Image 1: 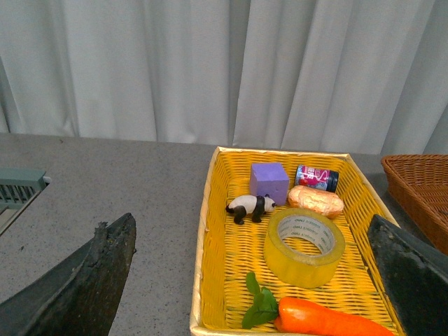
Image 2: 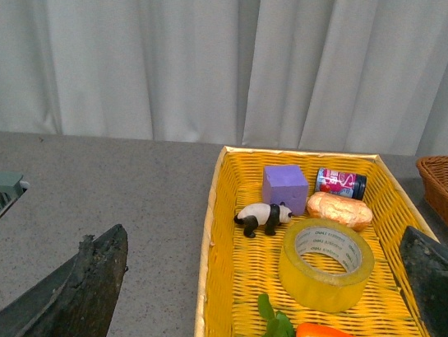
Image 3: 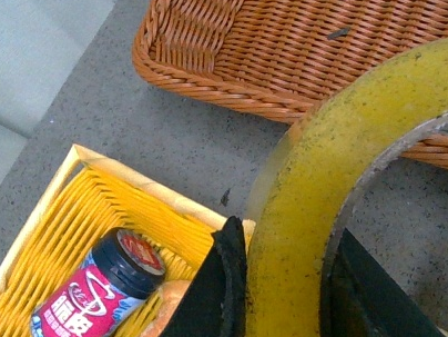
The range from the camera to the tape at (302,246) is eight centimetres.
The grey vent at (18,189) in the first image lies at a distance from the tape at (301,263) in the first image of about fifty-eight centimetres.
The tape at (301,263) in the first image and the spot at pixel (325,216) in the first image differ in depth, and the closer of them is the tape at (301,263) in the first image.
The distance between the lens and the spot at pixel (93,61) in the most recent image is forty-three centimetres.
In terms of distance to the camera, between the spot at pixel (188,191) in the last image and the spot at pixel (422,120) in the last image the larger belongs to the spot at pixel (188,191) in the last image.
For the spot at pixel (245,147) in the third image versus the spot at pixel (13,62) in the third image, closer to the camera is the spot at pixel (245,147) in the third image.
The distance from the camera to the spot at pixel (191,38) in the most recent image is thirty-four centimetres.
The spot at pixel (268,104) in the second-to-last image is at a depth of sixty-seven centimetres.
